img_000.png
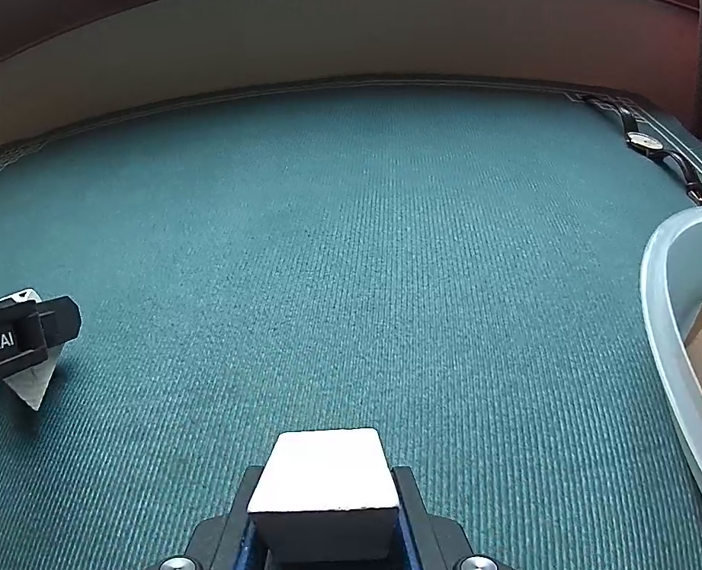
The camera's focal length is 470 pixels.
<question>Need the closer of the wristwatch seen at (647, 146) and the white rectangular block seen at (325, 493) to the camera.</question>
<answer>The white rectangular block.</answer>
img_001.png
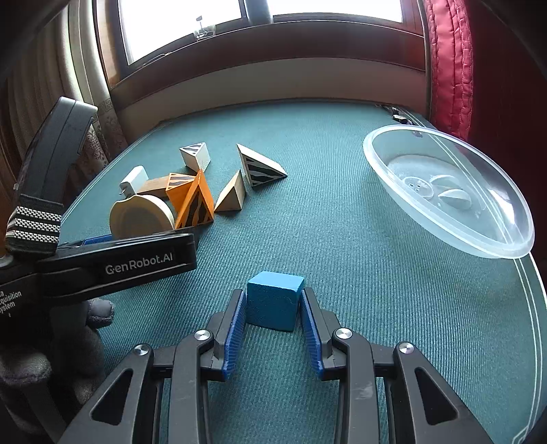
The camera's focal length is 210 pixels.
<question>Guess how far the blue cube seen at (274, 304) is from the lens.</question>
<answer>About 11.8 cm.</answer>
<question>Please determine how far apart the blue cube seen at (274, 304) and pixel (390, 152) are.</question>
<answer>About 23.8 cm.</answer>
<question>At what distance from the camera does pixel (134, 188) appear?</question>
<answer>About 23.7 cm.</answer>
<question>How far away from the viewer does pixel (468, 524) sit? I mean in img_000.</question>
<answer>About 12.1 cm.</answer>
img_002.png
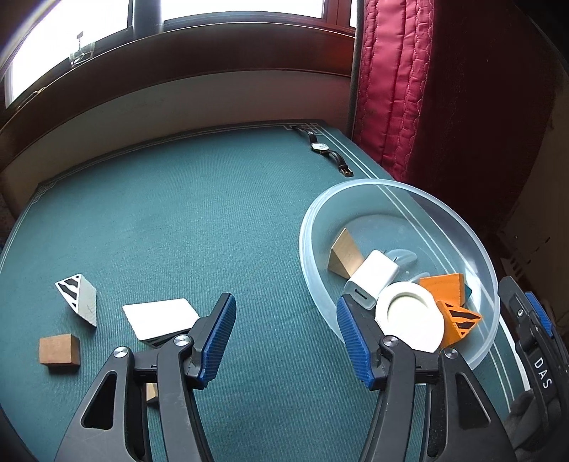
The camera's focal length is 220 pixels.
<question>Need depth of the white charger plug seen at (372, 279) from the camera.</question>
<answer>About 16.3 cm.</answer>
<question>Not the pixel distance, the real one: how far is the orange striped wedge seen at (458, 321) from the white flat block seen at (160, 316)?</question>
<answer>About 23.3 cm.</answer>
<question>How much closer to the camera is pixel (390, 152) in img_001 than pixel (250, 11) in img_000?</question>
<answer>18.9 cm.</answer>
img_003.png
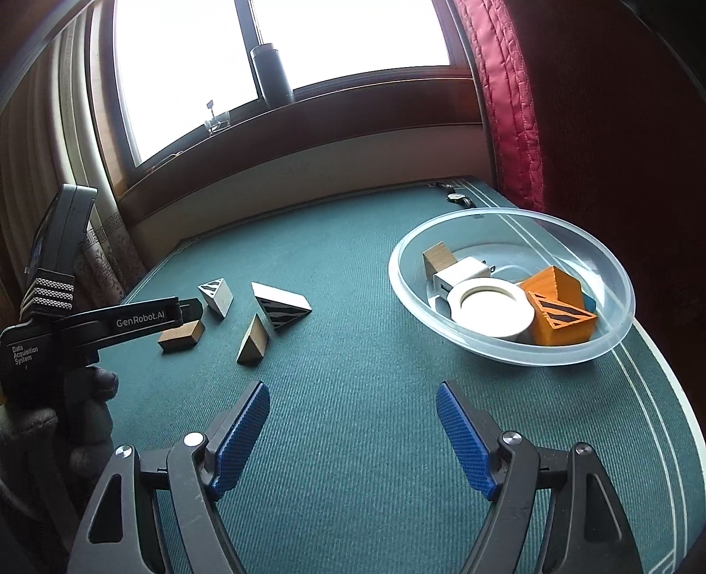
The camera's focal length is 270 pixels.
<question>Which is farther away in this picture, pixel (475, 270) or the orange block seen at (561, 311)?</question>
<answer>Pixel (475, 270).</answer>
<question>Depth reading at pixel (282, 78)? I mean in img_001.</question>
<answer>About 44.2 cm.</answer>
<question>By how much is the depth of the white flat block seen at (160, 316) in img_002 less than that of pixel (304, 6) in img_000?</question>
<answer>28.1 cm.</answer>
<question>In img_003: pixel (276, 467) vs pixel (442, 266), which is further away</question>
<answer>Pixel (442, 266).</answer>
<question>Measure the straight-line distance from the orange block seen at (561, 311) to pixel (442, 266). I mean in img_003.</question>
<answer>About 12.1 cm.</answer>
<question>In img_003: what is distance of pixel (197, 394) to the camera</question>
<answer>About 20.5 cm.</answer>
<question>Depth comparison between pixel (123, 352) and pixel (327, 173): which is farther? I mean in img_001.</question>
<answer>Pixel (327, 173).</answer>
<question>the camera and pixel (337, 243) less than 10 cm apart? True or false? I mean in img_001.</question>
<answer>False.</answer>
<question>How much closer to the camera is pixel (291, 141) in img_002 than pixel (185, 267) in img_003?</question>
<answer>9.6 cm.</answer>
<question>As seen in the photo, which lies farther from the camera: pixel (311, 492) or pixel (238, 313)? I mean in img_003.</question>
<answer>Pixel (238, 313).</answer>
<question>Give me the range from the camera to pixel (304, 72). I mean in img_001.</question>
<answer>About 42.0 cm.</answer>
